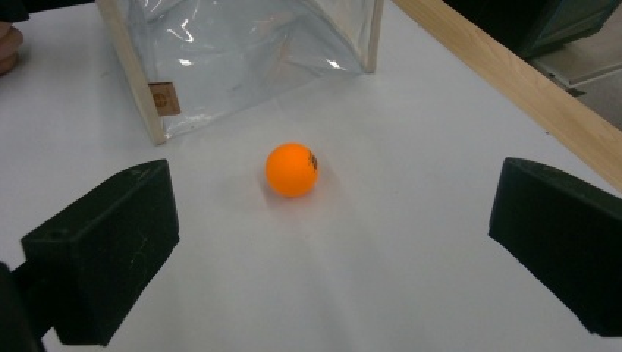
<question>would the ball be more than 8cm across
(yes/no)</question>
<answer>No.</answer>
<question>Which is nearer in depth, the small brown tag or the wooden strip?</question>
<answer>small brown tag</answer>
